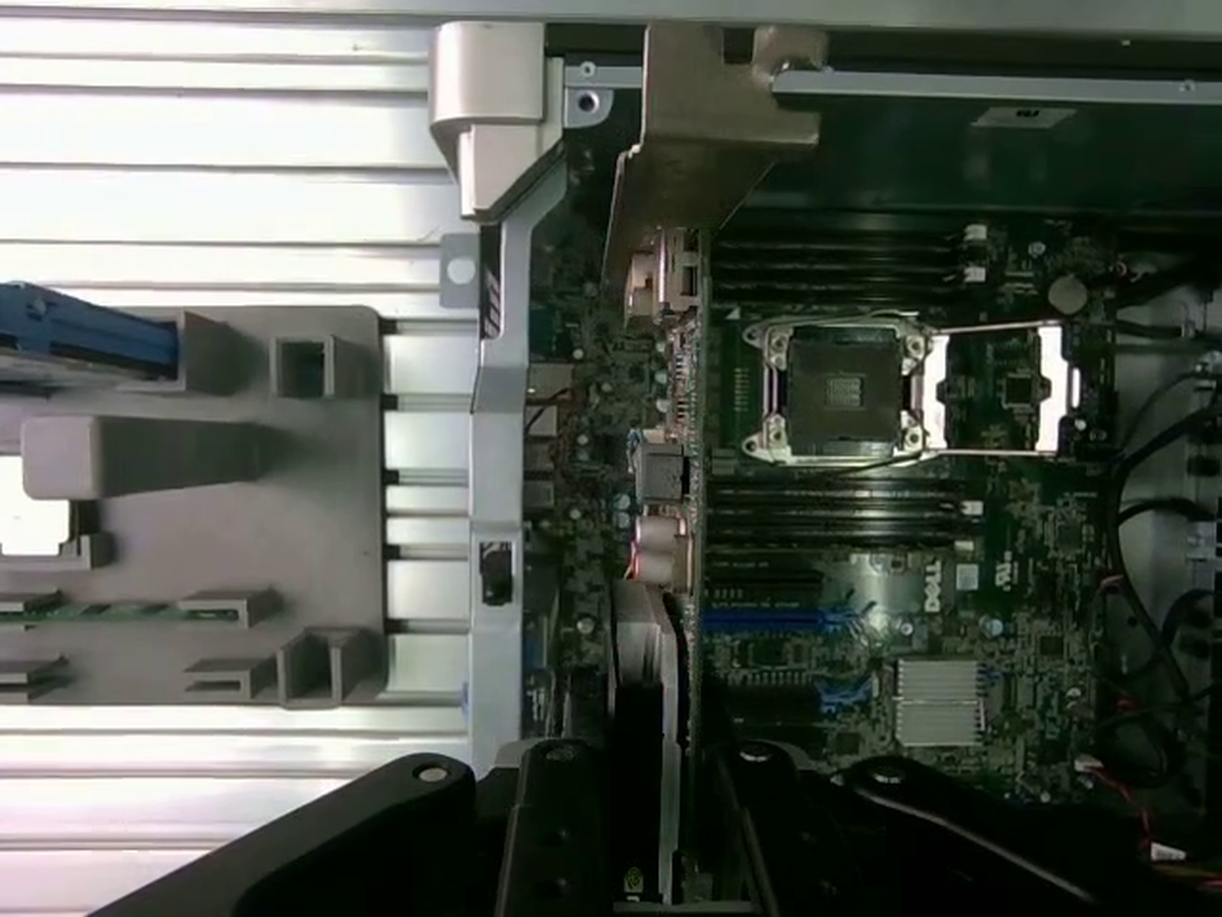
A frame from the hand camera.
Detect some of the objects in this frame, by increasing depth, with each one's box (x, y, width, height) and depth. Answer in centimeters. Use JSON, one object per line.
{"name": "blue plastic part", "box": [0, 283, 179, 95], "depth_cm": 26.5}
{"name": "blue plastic part", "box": [523, 632, 23, 40], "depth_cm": 27.2}
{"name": "blue plastic part", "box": [815, 678, 59, 36], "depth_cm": 37.8}
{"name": "green computer motherboard", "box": [527, 210, 600, 590], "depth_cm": 38.1}
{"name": "blue plastic part", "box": [703, 604, 158, 30], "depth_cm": 38.4}
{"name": "gray plastic tray", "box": [0, 308, 386, 399], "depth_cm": 39.4}

